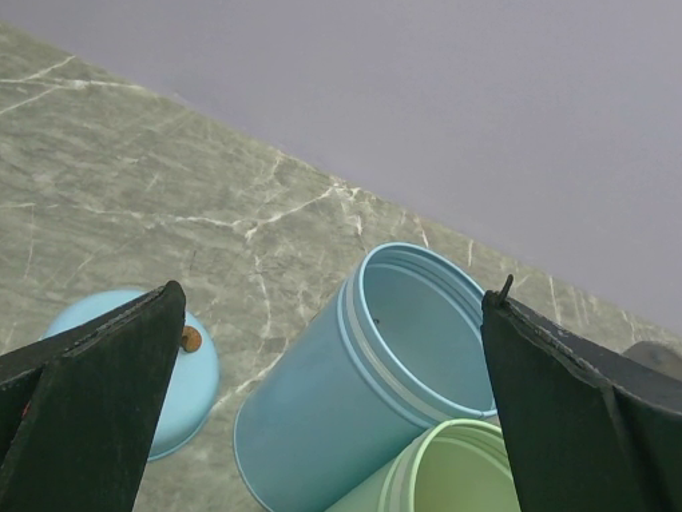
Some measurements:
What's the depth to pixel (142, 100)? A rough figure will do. 21 in.
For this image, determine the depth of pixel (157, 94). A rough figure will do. 21 in.
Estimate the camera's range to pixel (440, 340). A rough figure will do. 13 in.
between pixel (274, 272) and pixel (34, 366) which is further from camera Pixel (274, 272).
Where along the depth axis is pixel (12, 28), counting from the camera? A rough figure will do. 19 in.
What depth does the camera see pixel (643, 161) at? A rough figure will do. 25 in.
